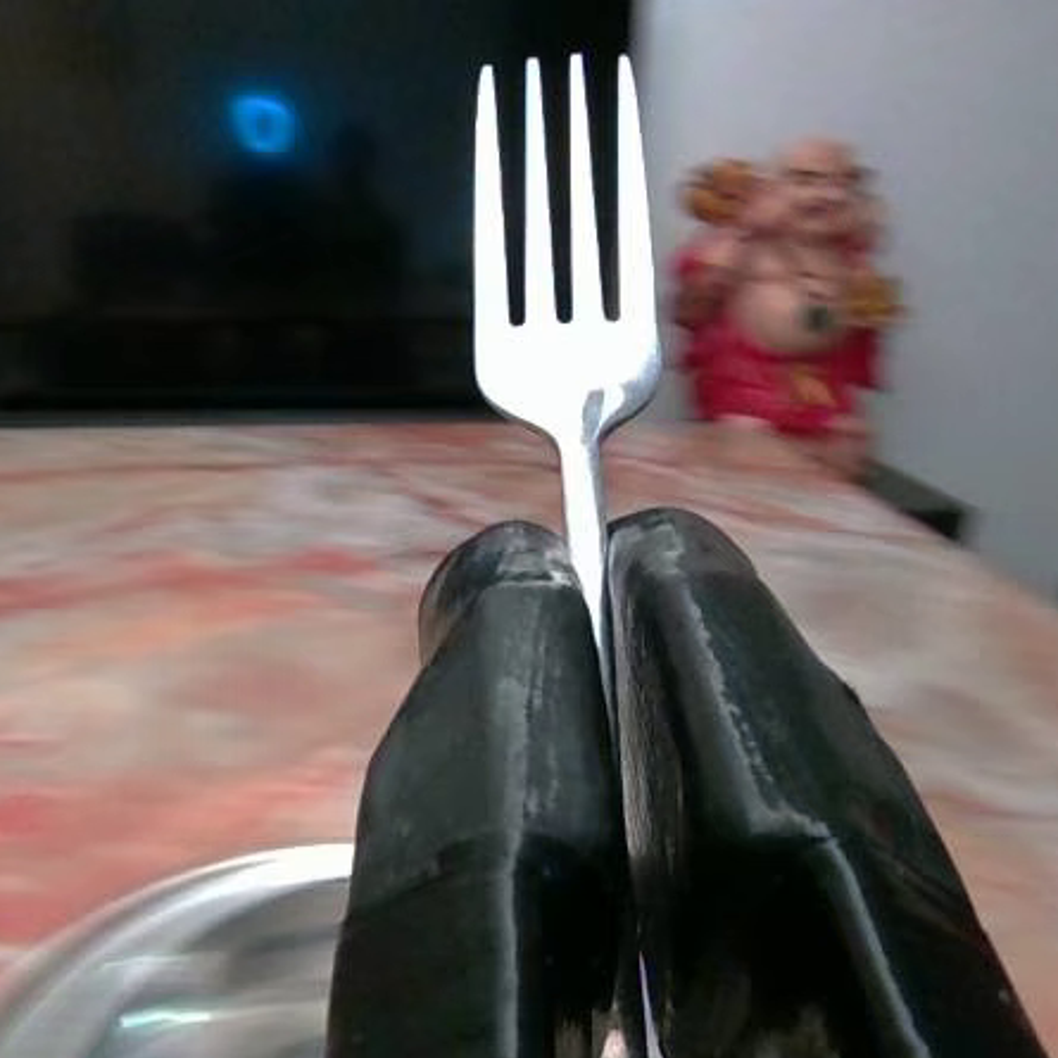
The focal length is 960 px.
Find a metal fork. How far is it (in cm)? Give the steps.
Pixel: (571, 379)
Edges: (476, 374), (657, 374)
Apparent size = 657 - 476 = 181 px
Real size ≈ 2.2 cm
Depth = focal length · real size / apparent size = 960 · 2.2 / 181 = 11.7 cm
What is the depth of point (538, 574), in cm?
8.5
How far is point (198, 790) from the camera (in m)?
0.361
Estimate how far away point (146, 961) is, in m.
0.225
